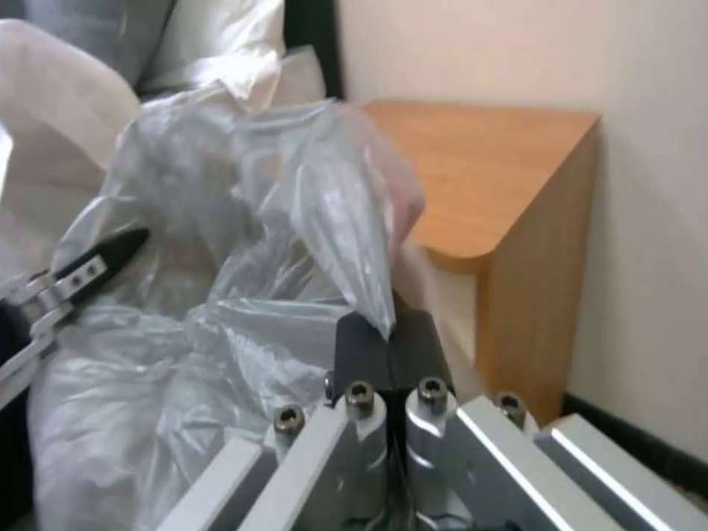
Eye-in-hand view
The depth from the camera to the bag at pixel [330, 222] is 15 cm.
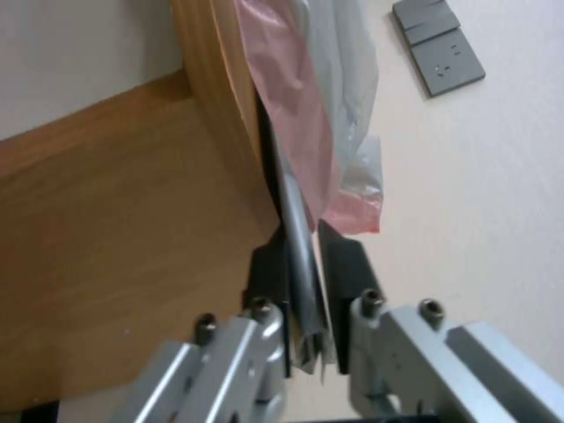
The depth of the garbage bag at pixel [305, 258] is 12 cm.
